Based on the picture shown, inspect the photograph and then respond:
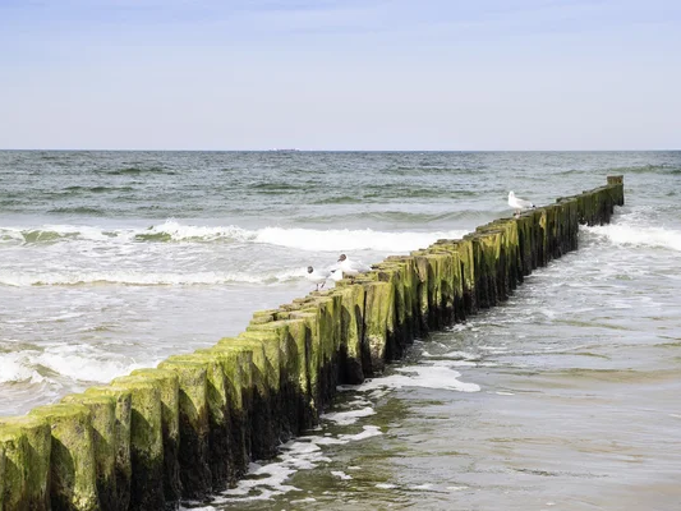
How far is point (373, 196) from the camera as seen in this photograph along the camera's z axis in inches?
1424

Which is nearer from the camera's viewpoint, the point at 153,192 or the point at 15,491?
the point at 15,491

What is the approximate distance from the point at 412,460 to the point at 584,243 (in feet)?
46.7

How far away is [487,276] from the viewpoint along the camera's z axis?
11.5 metres

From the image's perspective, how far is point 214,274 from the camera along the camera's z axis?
1550cm

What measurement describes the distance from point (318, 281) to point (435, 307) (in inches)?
50.9

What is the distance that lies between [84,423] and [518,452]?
112 inches

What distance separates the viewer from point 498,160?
78857 millimetres

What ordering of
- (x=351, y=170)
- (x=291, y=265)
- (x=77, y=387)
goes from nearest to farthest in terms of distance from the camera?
(x=77, y=387), (x=291, y=265), (x=351, y=170)

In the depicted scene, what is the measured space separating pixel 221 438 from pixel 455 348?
4.15 meters

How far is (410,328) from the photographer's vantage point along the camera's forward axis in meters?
9.00

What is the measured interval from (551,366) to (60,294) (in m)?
7.79

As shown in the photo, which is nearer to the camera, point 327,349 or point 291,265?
point 327,349

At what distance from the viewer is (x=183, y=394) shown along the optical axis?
4.93m

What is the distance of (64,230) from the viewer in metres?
23.4

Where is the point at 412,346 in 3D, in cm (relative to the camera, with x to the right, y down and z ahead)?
(67, 85, 889)

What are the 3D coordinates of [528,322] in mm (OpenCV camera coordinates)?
(2036, 727, 10353)

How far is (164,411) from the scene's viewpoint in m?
4.75

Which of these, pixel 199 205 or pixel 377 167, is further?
pixel 377 167

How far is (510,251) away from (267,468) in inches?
312

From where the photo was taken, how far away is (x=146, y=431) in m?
4.57

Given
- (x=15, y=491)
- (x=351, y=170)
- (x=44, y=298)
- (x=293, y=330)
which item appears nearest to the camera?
(x=15, y=491)

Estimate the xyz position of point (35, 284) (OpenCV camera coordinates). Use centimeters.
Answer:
(-465, 44, 1463)
